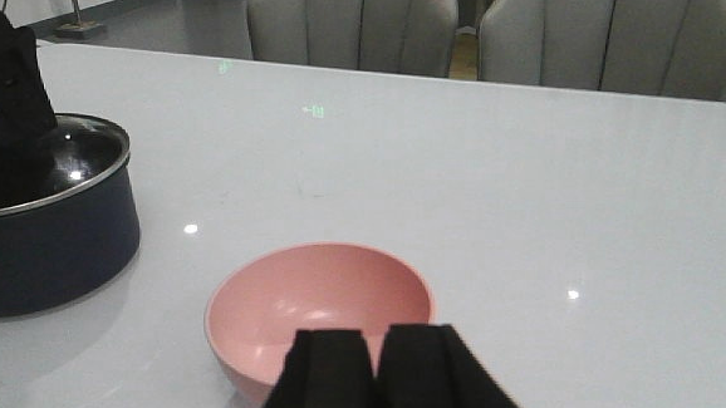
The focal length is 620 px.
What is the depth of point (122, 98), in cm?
85.8
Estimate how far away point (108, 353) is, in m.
0.417
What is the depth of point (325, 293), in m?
0.427
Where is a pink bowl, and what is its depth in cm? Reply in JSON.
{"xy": [323, 285], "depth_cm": 42.7}
